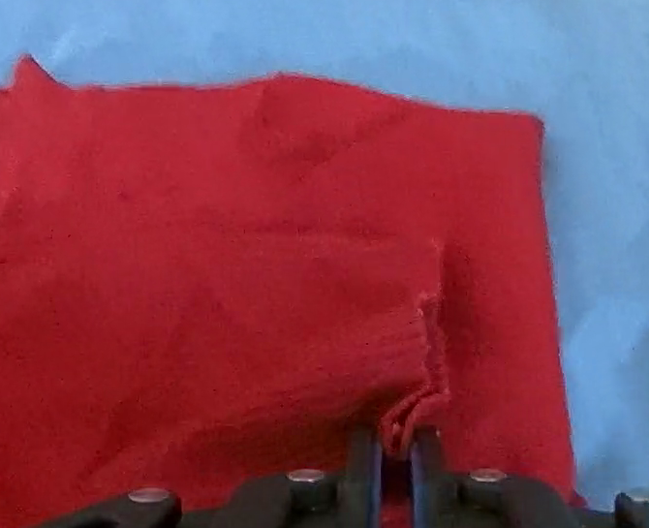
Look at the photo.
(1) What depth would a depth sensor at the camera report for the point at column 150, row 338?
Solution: 190 millimeters
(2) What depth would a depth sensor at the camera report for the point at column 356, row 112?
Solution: 247 millimeters
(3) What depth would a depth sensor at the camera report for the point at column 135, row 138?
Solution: 262 millimeters
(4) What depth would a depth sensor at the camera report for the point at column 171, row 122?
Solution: 263 millimeters
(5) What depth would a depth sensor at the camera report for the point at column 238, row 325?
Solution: 188 millimeters
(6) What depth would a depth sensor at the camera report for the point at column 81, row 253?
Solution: 222 millimeters
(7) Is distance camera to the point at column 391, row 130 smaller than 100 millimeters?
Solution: No
